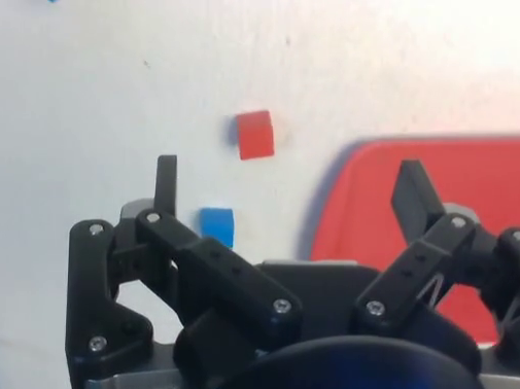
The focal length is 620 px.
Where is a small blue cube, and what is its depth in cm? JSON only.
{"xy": [217, 223], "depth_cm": 58.0}
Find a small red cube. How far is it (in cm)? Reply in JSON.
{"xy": [254, 134], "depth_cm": 51.6}
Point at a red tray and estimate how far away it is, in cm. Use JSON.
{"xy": [484, 170], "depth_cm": 57.3}
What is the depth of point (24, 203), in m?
0.591
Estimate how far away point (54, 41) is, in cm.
49.4
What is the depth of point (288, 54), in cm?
50.2
